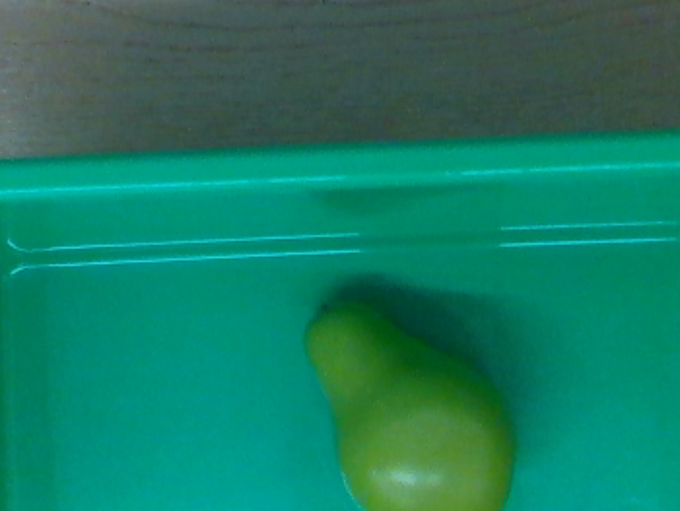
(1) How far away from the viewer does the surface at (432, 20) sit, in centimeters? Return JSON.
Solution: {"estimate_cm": 47.0}
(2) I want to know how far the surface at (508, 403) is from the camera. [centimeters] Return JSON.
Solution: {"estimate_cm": 47.3}
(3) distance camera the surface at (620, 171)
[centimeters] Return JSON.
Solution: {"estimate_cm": 34.2}
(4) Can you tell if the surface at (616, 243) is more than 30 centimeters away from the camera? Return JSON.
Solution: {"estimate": true}
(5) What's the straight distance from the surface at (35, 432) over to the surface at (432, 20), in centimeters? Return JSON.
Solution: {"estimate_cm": 22.9}
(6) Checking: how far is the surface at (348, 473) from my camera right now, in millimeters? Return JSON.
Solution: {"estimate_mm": 424}
